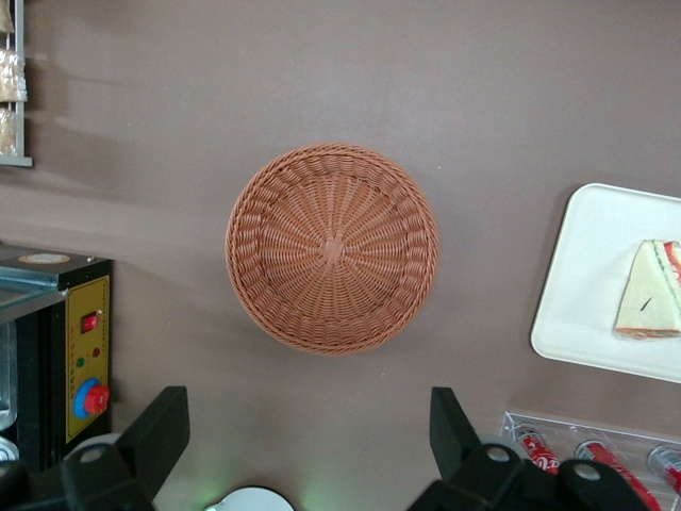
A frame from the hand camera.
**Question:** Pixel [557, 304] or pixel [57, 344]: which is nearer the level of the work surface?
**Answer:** Pixel [557, 304]

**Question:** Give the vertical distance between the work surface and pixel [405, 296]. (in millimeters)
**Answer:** 33mm

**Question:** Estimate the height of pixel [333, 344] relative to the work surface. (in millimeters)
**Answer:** 51mm

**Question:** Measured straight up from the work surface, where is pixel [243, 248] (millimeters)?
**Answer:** 40mm

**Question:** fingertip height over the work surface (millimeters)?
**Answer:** 462mm

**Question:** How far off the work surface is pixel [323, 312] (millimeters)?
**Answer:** 17mm

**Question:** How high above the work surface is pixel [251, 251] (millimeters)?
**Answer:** 26mm

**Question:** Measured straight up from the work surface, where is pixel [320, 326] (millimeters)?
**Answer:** 26mm

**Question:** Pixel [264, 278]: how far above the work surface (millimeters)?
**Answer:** 18mm

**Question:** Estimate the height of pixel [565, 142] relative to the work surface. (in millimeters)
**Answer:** 0mm

